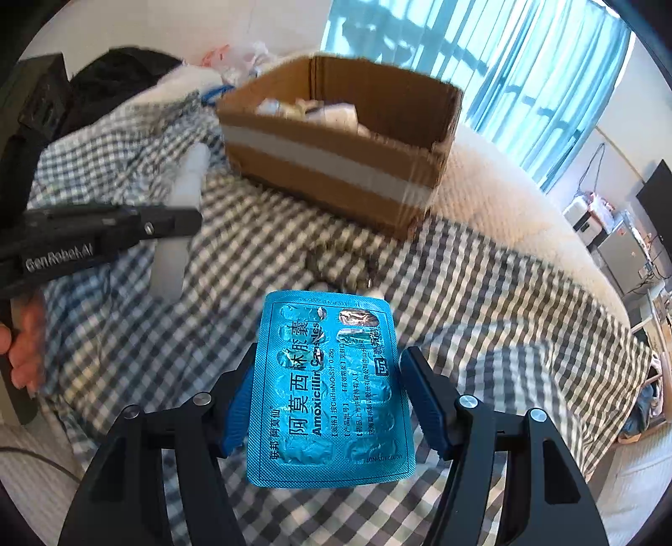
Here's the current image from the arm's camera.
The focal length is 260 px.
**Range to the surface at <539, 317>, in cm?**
About 25.8 cm.

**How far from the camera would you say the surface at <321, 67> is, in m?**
Approximately 0.330 m.

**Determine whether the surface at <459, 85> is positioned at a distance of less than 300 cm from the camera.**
yes

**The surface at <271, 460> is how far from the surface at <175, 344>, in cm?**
I get 18.0 cm.

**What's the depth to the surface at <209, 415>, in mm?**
It's about 68 mm away.

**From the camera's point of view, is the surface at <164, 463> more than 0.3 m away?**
no

